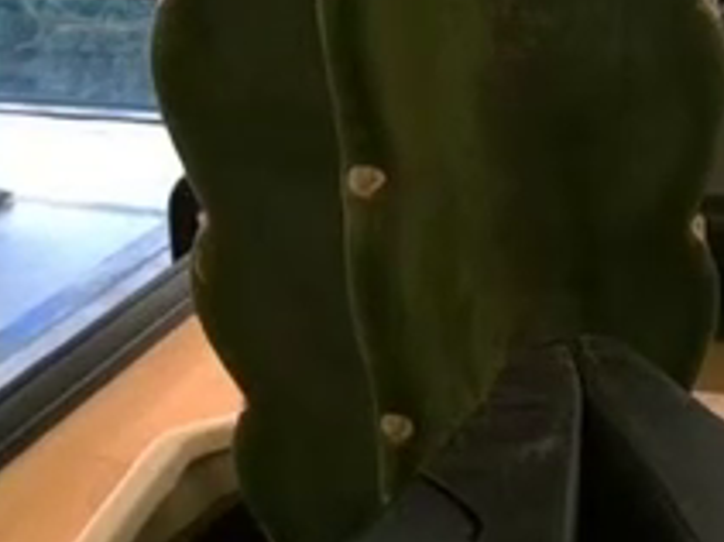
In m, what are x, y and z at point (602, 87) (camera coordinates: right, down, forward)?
(0.025, -0.019, 0.114)

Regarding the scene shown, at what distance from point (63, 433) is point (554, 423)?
42.0cm

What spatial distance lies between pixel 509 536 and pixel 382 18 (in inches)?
2.00

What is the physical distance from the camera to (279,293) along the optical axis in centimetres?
13.5

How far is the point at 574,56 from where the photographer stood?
0.370ft

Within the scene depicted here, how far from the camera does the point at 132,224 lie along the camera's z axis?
3261 millimetres

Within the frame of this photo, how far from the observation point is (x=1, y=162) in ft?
12.339

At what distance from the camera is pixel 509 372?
0.094 m

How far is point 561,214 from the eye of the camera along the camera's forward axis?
12.0 centimetres

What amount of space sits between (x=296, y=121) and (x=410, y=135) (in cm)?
2.3

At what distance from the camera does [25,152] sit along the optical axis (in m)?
3.862

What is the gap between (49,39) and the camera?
12.872 feet

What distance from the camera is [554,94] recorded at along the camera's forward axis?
0.114 m

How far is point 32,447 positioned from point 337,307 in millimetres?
362

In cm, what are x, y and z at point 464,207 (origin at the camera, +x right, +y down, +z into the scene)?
(1.1, -0.7, 11.3)

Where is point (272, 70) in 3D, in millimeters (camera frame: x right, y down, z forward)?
(-10, -22, 123)
